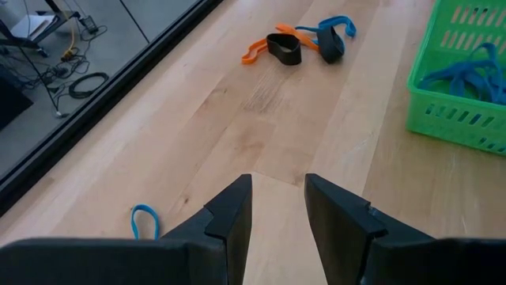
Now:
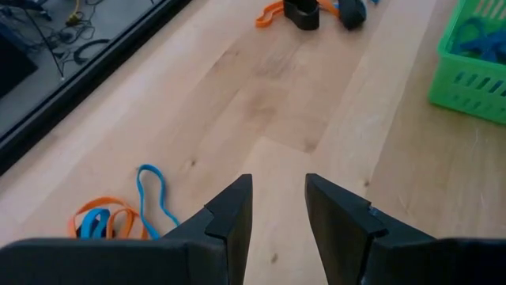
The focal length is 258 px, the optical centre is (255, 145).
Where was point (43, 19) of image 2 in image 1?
[38, 56]
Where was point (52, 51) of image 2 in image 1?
[47, 86]
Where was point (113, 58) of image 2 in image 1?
[107, 100]
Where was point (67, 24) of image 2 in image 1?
[62, 60]
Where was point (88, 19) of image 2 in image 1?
[83, 54]
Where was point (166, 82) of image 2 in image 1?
[158, 121]
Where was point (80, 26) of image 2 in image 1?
[75, 61]
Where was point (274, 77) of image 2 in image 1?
[261, 111]
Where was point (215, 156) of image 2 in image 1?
[207, 193]
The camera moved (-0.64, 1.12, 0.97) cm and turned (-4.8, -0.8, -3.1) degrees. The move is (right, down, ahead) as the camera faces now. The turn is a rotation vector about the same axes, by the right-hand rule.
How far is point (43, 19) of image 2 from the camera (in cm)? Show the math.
In image 1: (38, 56)
Lens distortion: small
Corrected for the turn = (38, 56) rotated by (4.8, 0.8, 3.1) degrees = (42, 20)
Shift in x = 42 - 43 = -1 px, too small to triangulate
Estimated depth ≈ 215.6 cm
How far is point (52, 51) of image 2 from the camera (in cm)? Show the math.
In image 1: (47, 86)
Lens distortion: small
Corrected for the turn = (47, 86) rotated by (4.8, 0.8, 3.1) degrees = (52, 52)
Shift in y = 52 - 51 = 1 px, too small to triangulate
Estimated depth ≈ 186.3 cm
